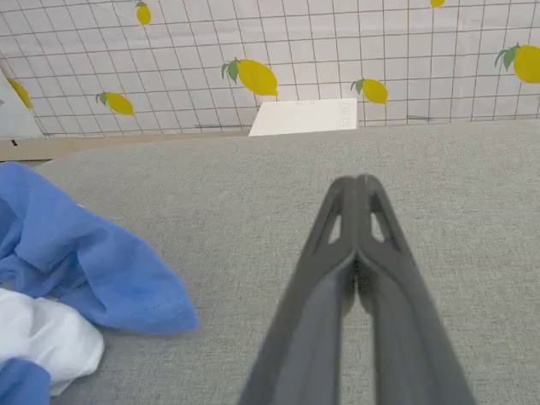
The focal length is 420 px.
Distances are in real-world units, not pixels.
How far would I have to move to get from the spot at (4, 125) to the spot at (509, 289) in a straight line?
About 1.25 metres, straight-line.
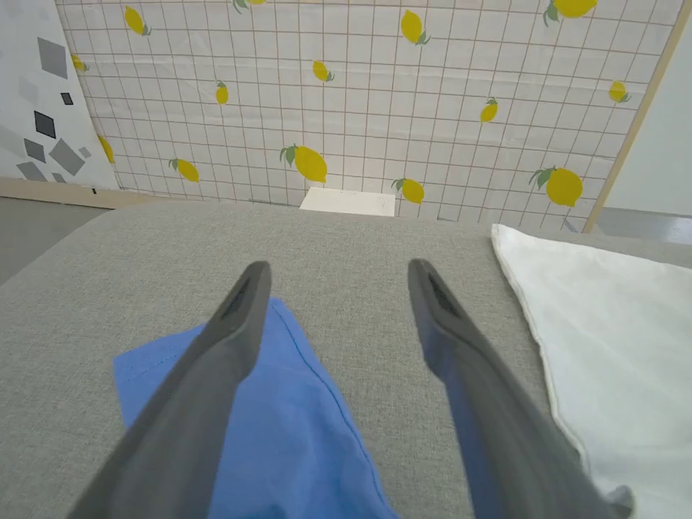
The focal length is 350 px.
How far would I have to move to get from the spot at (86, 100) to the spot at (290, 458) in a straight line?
About 1.05 metres, straight-line.
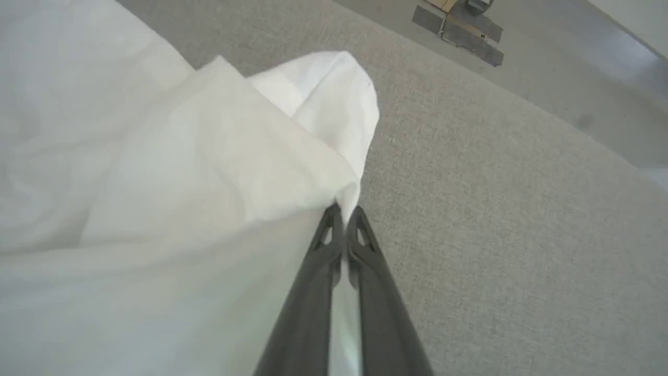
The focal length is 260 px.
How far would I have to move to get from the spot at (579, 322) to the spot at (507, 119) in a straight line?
About 0.16 metres, straight-line.
